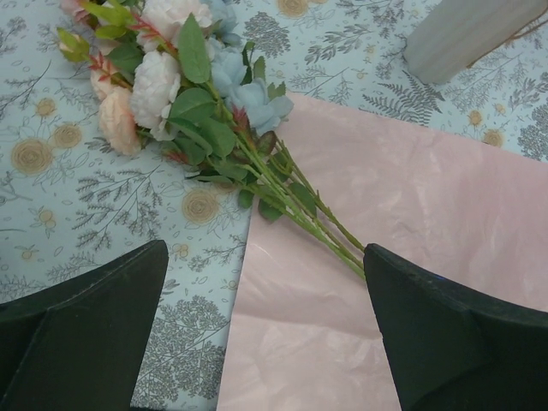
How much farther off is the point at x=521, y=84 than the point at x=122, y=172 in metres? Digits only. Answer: 0.116
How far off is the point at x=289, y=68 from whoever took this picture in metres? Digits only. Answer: 0.417
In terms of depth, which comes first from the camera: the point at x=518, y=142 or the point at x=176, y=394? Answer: point at x=176, y=394
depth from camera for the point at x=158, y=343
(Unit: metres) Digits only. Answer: 0.346
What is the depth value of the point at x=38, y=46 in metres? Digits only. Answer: 0.367
